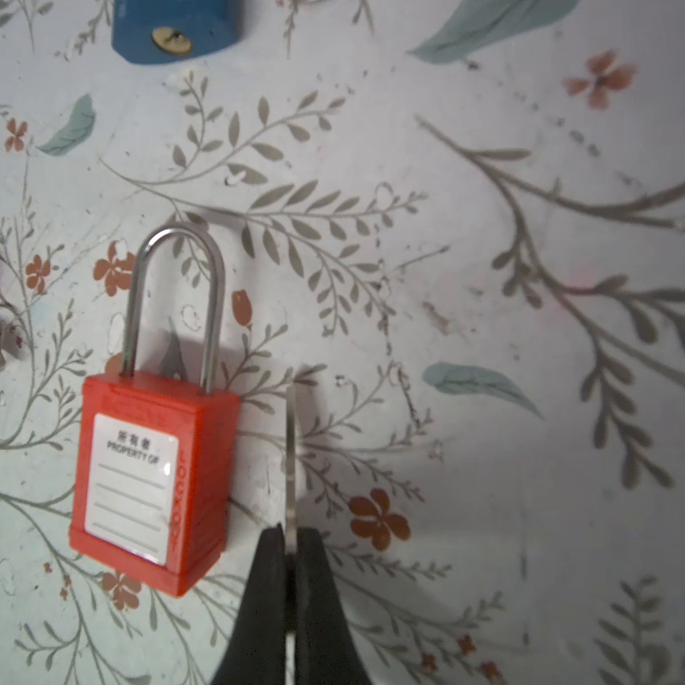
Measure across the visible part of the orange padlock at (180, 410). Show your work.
Actual size ≈ 4.1 cm
Endpoints: (83, 400), (237, 416)
Apparent size = sqrt((237 - 83)^2 + (416 - 400)^2) = 155 px
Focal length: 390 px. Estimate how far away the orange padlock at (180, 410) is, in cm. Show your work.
Distance = focal length * actual size / apparent size = 390 * 4.1 / 155 = 10.3 cm
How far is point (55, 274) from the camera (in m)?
0.14
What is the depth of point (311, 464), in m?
0.10
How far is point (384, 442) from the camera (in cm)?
9.5
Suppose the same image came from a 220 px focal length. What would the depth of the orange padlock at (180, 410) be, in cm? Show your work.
Distance = focal length * actual size / apparent size = 220 * 4.1 / 155 = 5.8 cm
